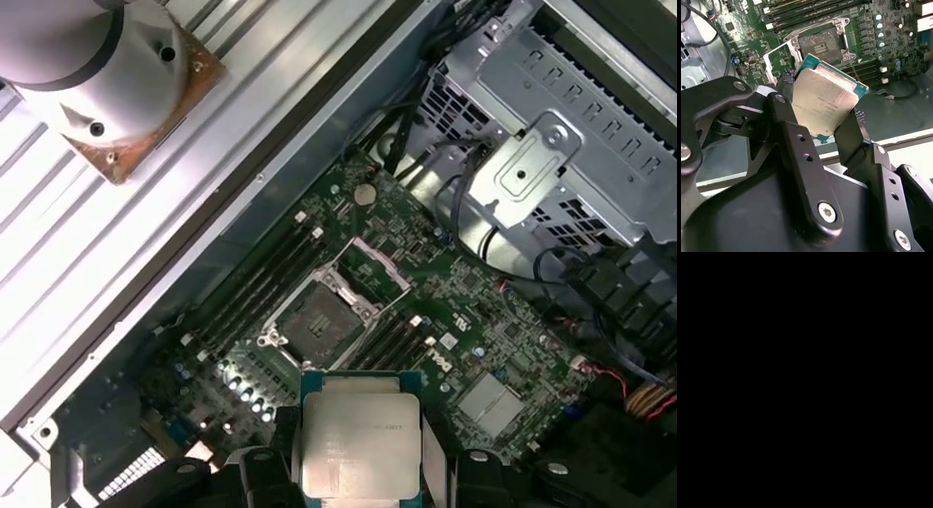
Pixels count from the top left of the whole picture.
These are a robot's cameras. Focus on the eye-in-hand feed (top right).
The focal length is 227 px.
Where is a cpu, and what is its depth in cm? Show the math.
Pixel: (827, 91)
Opposite edges: (793, 83), (847, 115)
Span in the image = sqrt((847 - 793)^2 + (115 - 83)^2) = 63 px
Actual span: about 4.1 cm
Distance = focal length * actual span / span in the image = 227 * 4.1 / 63 = 14.8 cm
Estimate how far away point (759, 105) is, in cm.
10.8
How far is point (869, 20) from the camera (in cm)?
33.1
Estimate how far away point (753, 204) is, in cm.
6.2
